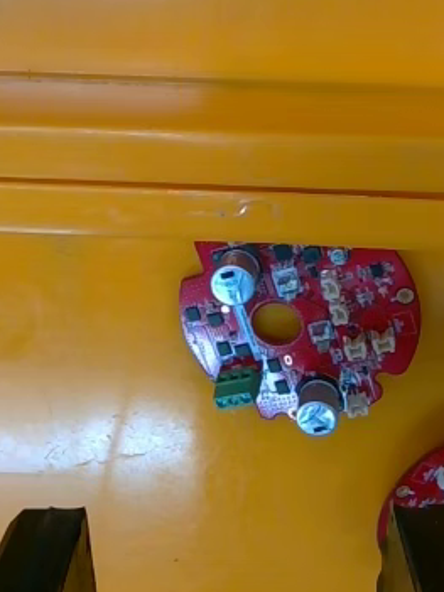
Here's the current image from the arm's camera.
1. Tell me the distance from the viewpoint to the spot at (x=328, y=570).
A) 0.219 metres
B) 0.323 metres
B)
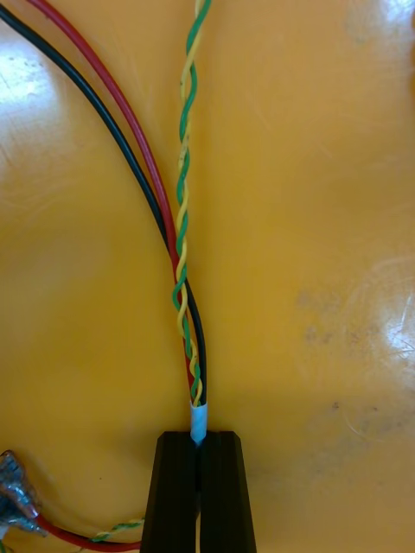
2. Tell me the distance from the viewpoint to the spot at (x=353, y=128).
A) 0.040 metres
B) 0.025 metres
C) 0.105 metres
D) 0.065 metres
D)
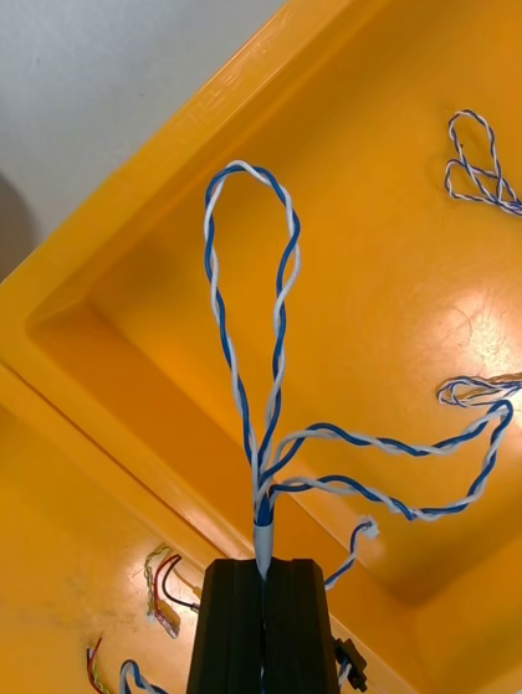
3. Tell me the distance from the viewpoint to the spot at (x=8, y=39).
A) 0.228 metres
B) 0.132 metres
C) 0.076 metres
A)
